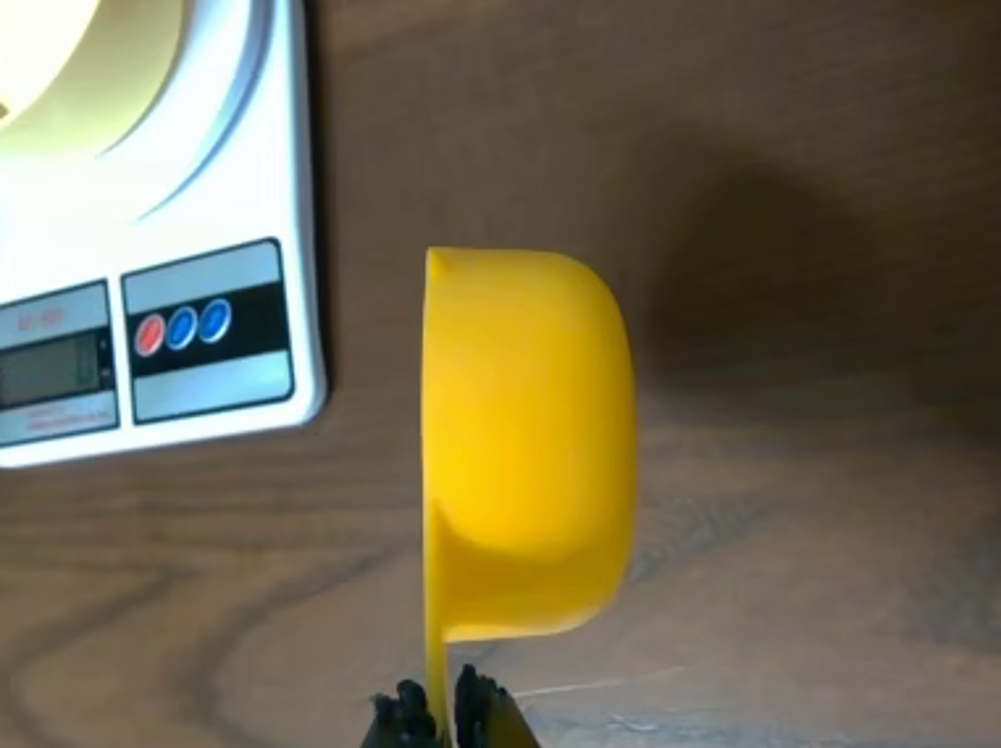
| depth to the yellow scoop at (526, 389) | 10.0 centimeters |
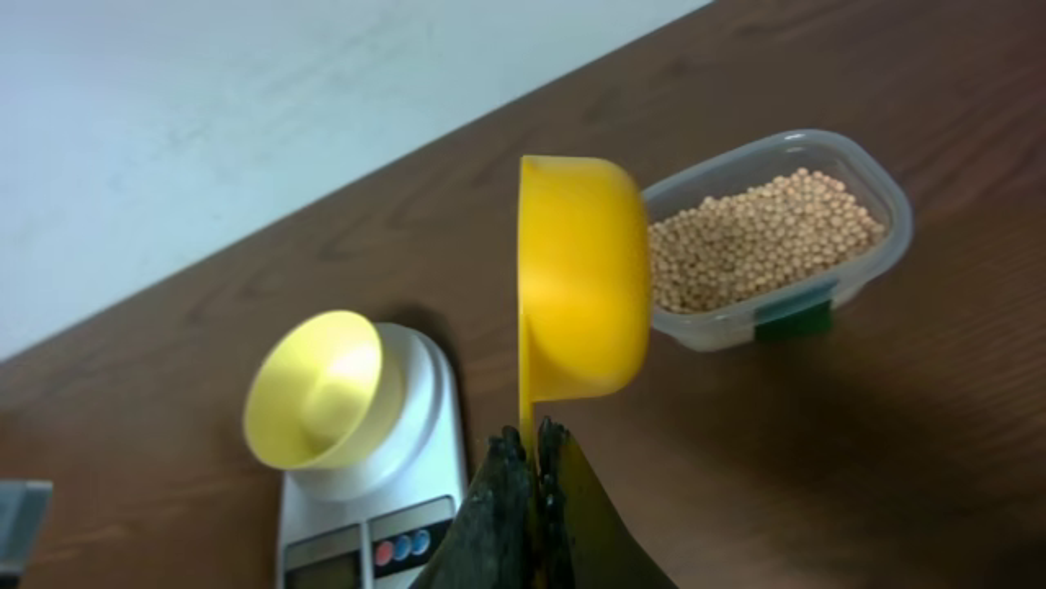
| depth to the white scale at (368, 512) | 36.9 centimeters |
